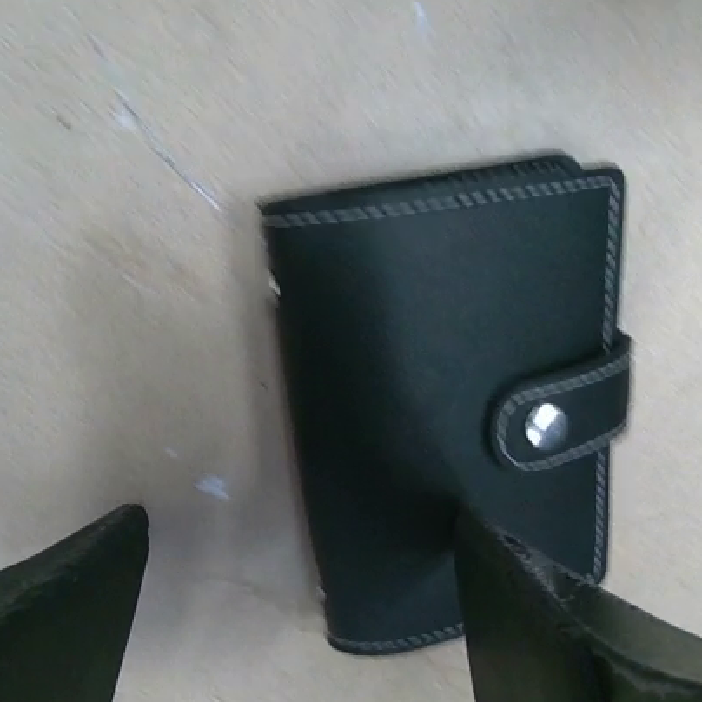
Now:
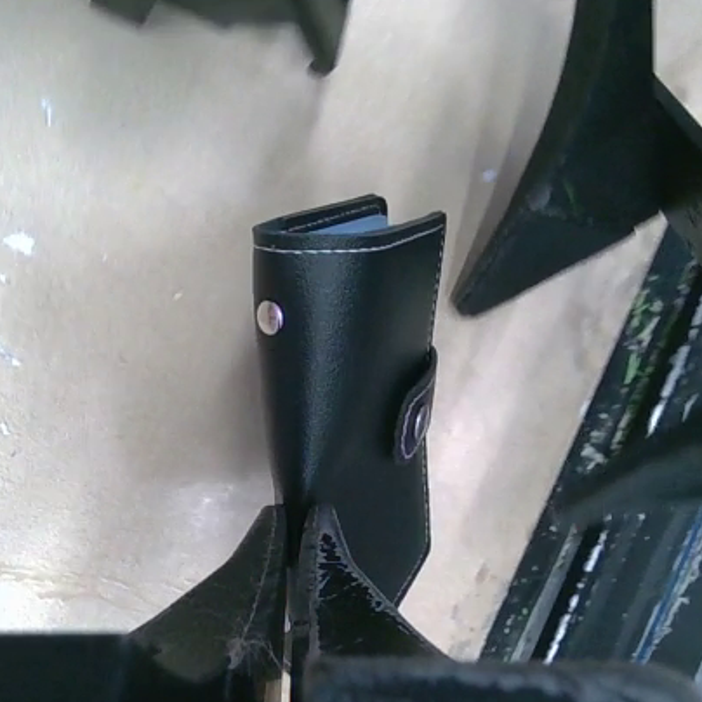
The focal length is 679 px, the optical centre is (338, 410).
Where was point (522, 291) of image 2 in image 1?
out of view
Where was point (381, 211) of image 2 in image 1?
moved
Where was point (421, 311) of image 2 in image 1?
moved
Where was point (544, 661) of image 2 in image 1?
on the gripper
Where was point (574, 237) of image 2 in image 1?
out of view
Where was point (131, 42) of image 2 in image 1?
out of view
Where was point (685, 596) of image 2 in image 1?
out of view
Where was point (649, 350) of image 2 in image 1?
out of view
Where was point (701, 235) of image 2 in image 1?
out of view
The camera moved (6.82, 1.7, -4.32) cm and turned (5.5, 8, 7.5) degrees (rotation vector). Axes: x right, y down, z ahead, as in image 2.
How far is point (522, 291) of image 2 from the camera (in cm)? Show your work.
In image 1: out of view, so can't triangulate
Depth ~ 24.8 cm
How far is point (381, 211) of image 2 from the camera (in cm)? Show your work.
In image 1: it moved, so can't triangulate
Depth ~ 16.8 cm
